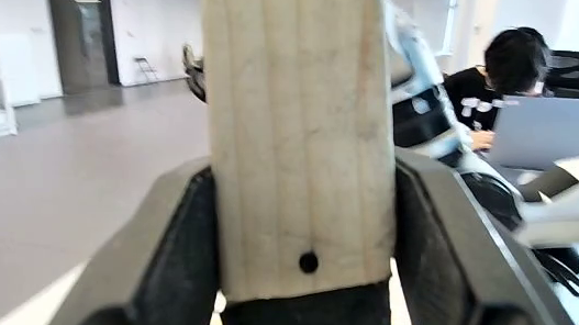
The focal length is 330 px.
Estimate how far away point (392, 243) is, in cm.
7.6
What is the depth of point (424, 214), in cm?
6.6
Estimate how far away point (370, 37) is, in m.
0.074
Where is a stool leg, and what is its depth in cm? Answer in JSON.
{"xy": [300, 83], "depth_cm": 7.5}
